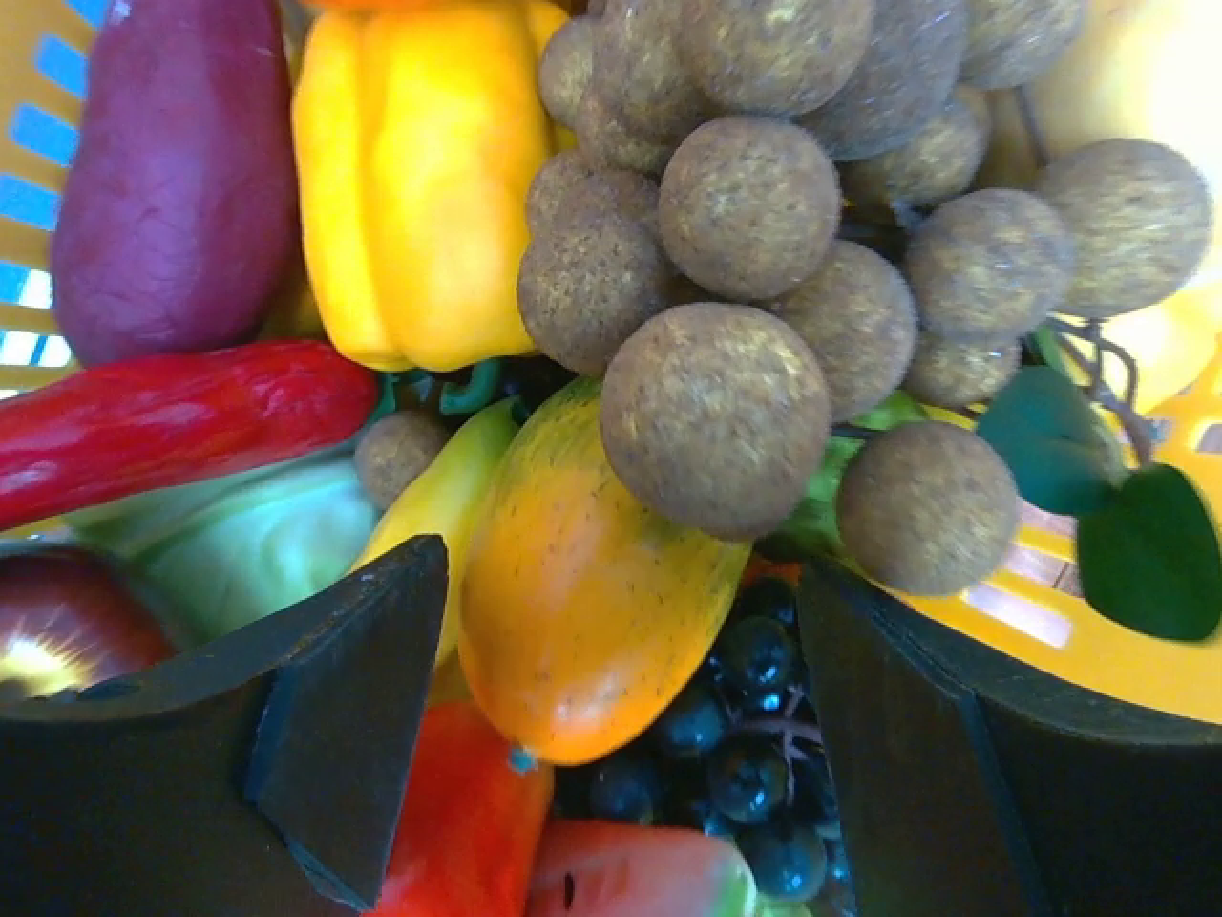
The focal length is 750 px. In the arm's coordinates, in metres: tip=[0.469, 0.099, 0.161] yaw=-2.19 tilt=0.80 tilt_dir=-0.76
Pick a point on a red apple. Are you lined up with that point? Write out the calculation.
Red apple: at (79, 629)
Spot straight below the gripper: (618, 558)
Error right in the picture ≈ -0.103 m
Error up in the picture ≈ -0.013 m
Picture right, in the arm's axes = (cos(yaw), sin(yaw)) = (cos(-2.19), sin(-2.19)) = (-0.580, -0.814)
Picture up, in the arm's axes = (-sin(yaw), cos(yaw)) = (0.814, -0.580)
Move = error right × picture right + error up × picture up = -0.103 × (-0.580, -0.814) + (-0.013) × (0.814, -0.580) = (0.049, 0.091) m
New position = tip + move = (0.469, 0.099) + (0.049, 0.091) = (0.518, 0.190) m
Distance to move = √(0.049² + 0.091²) = 0.103 m
Lined up (within 0.02 m)? 0.103 ≥ 0.02, so no
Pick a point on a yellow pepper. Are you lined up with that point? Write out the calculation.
Yellow pepper: at (426, 134)
Spot straight below the gripper: (618, 558)
Error right in the picture ≈ -0.037 m
Error up in the picture ≈ 0.080 m
Picture right, in the arm's axes = (cos(yaw), sin(yaw)) = (cos(-2.19), sin(-2.19)) = (-0.580, -0.814)
Picture up, in the arm's axes = (-sin(yaw), cos(yaw)) = (0.814, -0.580)
Move = error right × picture right + error up × picture up = -0.037 × (-0.580, -0.814) + 0.080 × (0.814, -0.580) = (0.087, -0.016) m
New position = tip + move = (0.469, 0.099) + (0.087, -0.016) = (0.556, 0.083) m
Distance to move = √(0.087² + (-0.016)²) = 0.088 m
Lined up (within 0.02 m)? 0.088 ≥ 0.02, so no
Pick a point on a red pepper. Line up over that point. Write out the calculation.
Red pepper: at (125, 428)
Spot straight below the gripper: (618, 558)
Error right in the picture ≈ -0.098 m
Error up in the picture ≈ 0.024 m
Picture right, in the arm's axes = (cos(yaw), sin(yaw)) = (cos(-2.19), sin(-2.19)) = (-0.580, -0.814)
Picture up, in the arm's axes = (-sin(yaw), cos(yaw)) = (0.814, -0.580)
Move = error right × picture right + error up × picture up = -0.098 × (-0.580, -0.814) + 0.024 × (0.814, -0.580) = (0.076, 0.066) m
New position = tip + move = (0.469, 0.099) + (0.076, 0.066) = (0.545, 0.165) m
Distance to move = √(0.076² + 0.066²) = 0.101 m
Lined up before moving (within 0.02 m)? 0.101 ≥ 0.02, so no
